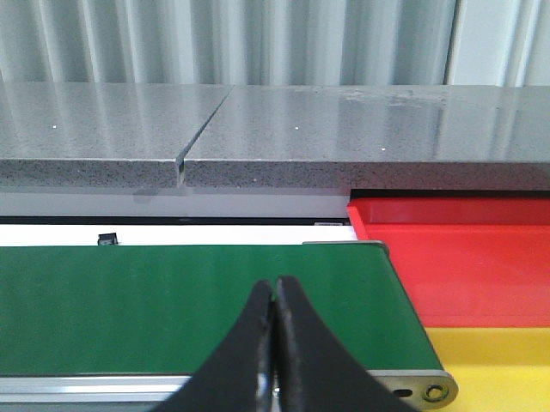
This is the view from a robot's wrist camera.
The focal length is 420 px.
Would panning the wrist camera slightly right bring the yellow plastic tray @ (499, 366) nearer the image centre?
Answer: yes
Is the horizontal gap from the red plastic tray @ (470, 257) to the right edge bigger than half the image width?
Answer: no
